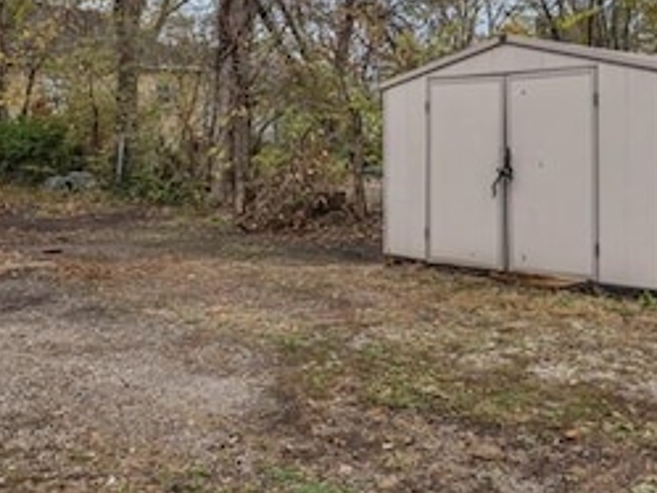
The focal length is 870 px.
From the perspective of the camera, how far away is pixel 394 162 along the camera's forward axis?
8306mm

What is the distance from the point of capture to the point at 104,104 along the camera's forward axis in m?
14.6

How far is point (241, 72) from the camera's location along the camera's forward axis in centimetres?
1112

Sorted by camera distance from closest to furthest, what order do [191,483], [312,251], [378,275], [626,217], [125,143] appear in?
[191,483]
[626,217]
[378,275]
[312,251]
[125,143]

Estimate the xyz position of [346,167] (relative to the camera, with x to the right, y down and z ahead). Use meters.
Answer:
(0.23, -0.98, 10.65)

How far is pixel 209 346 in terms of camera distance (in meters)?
5.40

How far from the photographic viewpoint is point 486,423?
398 cm

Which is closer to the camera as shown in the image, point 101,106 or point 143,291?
point 143,291

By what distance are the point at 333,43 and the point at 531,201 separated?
425 centimetres

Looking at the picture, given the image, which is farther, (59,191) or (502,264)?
(59,191)

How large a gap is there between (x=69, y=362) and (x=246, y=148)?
6705 millimetres

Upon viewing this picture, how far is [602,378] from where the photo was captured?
4.64 m

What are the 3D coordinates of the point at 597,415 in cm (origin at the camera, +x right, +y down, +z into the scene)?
(124, 76, 405)

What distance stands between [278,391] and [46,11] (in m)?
12.6

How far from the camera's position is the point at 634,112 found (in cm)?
631

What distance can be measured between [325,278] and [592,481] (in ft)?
14.9

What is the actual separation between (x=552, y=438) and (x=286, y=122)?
760cm

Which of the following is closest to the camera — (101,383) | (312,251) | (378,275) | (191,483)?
(191,483)

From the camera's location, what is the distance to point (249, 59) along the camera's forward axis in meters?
11.1

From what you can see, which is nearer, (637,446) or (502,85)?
(637,446)

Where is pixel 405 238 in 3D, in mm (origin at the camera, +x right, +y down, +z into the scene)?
(733, -90, 8295)

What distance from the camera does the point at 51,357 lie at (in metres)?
5.22

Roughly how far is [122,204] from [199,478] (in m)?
10.6
